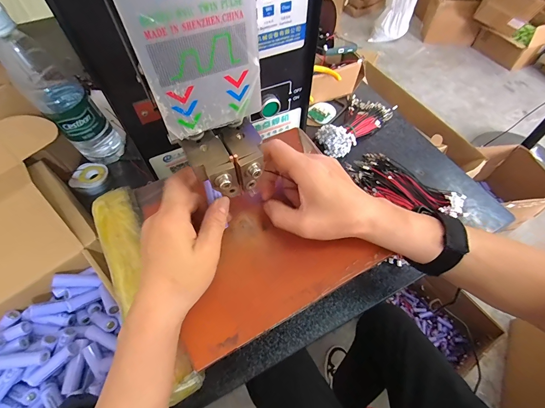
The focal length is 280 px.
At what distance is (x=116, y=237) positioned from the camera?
0.922 ft

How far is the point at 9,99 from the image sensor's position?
0.403m

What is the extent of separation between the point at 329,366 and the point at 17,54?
1074mm

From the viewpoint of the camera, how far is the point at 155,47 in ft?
0.485

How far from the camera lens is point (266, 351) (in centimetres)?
33.4

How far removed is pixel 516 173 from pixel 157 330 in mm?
1651

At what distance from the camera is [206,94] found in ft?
0.590

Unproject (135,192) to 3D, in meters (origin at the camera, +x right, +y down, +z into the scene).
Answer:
(-0.149, -0.012, 0.316)

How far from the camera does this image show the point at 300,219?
0.812 ft

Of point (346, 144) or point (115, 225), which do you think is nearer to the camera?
point (115, 225)

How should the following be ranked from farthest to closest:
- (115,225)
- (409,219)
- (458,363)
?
(458,363), (115,225), (409,219)

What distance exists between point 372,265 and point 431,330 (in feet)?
2.921

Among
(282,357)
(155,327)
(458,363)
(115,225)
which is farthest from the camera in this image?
(458,363)

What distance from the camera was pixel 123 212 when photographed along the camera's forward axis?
29.5cm

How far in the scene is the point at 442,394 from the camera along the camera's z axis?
45.4 cm

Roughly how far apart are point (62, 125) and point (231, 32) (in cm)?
37.0

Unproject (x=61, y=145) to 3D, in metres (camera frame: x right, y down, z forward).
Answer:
(-0.327, -0.090, 0.454)

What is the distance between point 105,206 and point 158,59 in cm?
20.0

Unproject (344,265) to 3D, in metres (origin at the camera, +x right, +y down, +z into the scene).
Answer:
(0.069, 0.060, 0.269)

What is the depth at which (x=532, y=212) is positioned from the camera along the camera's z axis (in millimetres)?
1264

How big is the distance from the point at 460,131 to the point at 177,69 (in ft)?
7.576

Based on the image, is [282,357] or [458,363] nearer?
[282,357]

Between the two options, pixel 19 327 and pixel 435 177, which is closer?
pixel 19 327
